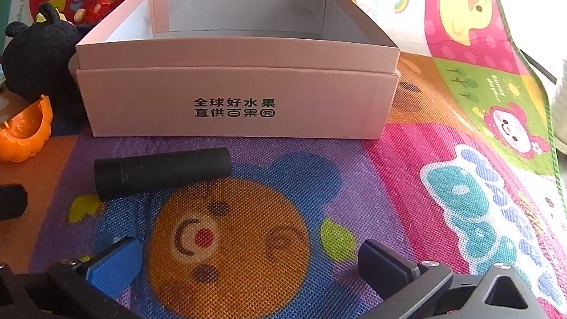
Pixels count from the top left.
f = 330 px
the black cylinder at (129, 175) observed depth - 16.6 cm
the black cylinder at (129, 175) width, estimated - 1.9 cm
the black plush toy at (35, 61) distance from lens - 20.9 cm
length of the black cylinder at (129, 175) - 7.5 cm
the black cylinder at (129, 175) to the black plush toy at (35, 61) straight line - 14.1 cm
